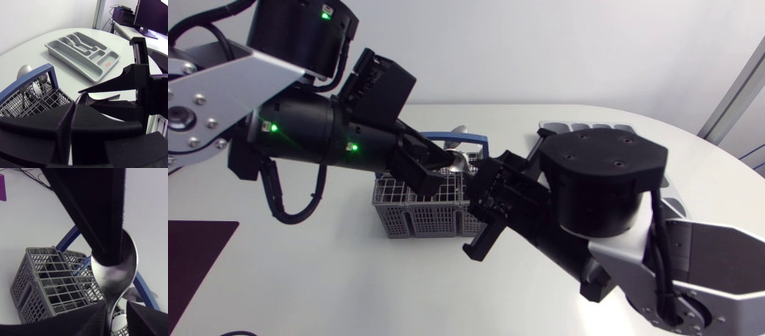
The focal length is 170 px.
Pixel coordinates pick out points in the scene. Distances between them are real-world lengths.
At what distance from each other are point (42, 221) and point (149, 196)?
1.732ft

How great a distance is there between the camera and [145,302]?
19.6cm

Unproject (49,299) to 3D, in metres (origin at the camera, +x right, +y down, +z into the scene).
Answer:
(-0.054, 0.069, 0.240)

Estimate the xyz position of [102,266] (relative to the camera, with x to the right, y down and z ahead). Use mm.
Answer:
(11, 9, 101)

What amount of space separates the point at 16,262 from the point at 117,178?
0.38 m

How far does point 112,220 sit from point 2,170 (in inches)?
33.93

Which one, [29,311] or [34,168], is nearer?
[29,311]

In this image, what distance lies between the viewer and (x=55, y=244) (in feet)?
1.85

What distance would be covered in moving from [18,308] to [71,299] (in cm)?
13.3

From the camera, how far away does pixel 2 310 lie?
0.28 m

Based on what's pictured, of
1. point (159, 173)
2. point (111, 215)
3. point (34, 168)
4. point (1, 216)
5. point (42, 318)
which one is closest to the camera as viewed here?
point (111, 215)

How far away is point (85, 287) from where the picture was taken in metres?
0.30

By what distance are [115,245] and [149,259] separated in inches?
27.79

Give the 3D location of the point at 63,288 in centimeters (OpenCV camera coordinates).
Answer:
(-3.4, 5.8, 26.5)

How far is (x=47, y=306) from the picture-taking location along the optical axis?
0.727 feet

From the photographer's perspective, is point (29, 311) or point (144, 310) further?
point (29, 311)

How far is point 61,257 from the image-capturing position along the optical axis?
312mm

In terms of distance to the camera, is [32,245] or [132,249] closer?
[132,249]

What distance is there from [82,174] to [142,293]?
171mm

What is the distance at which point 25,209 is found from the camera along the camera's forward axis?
0.60 meters

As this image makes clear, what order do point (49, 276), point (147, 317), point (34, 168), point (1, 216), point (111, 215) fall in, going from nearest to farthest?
point (147, 317) < point (111, 215) < point (49, 276) < point (1, 216) < point (34, 168)

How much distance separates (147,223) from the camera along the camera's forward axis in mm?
759

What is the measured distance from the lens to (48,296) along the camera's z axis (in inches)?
9.43
